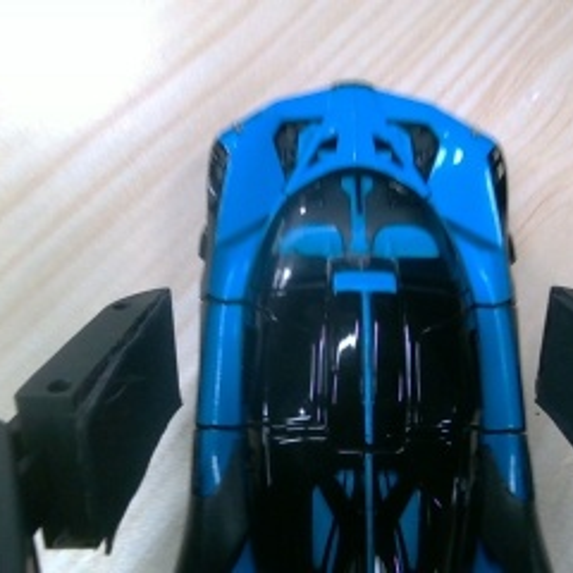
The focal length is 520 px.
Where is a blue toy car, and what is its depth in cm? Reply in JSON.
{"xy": [361, 469], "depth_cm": 7.9}
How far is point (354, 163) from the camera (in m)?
0.115
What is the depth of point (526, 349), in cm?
12.6
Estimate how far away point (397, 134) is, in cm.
11.7
